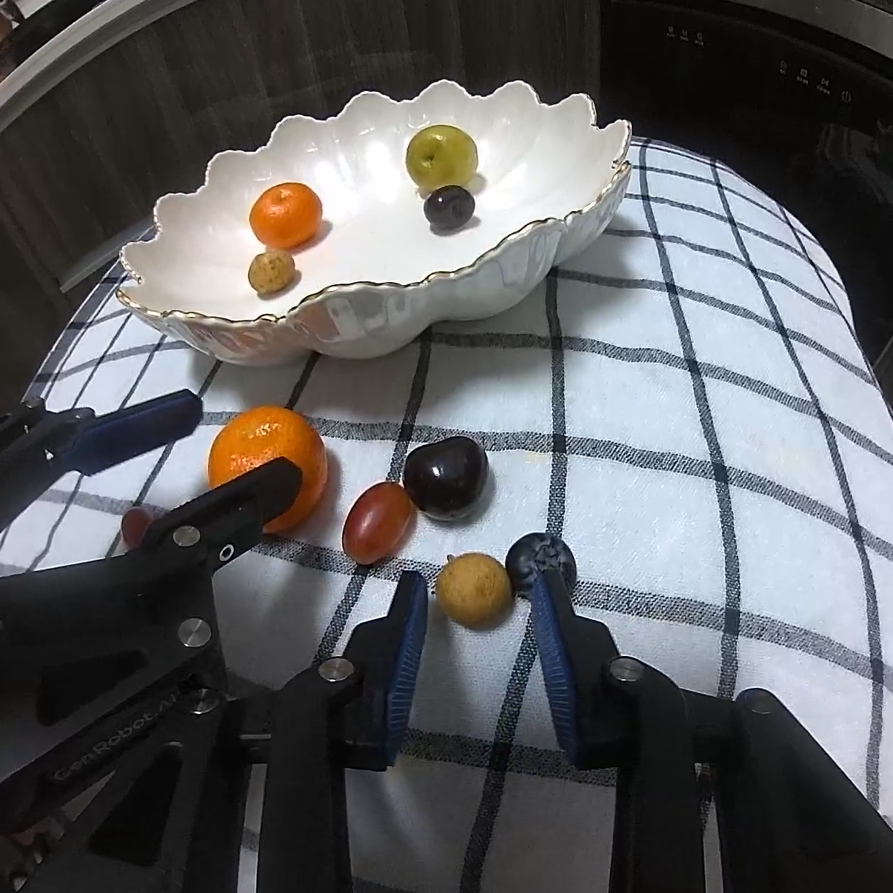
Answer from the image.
If you packed items into a bag while scanning the picture left to right, would the reddish oval fruit at (380,517) go in after the blueberry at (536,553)?
no
If the arm must stay on the far side of the blueberry from the reddish oval fruit at (380,517), which side of the blueberry should it be on, left or right?
right
